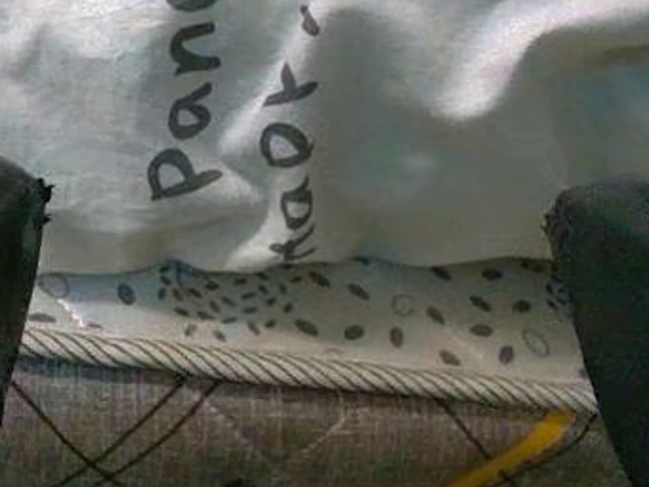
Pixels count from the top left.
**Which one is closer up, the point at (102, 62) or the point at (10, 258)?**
Of the two, the point at (102, 62) and the point at (10, 258), the one nearest the camera is the point at (10, 258).

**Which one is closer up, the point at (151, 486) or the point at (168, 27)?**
Of the two, the point at (151, 486) and the point at (168, 27), the one nearest the camera is the point at (168, 27).

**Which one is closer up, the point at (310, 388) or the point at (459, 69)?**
Of the two, the point at (310, 388) and the point at (459, 69), the one nearest the camera is the point at (459, 69).

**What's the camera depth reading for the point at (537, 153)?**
The range from the camera to the point at (537, 153) is 22.7 cm.

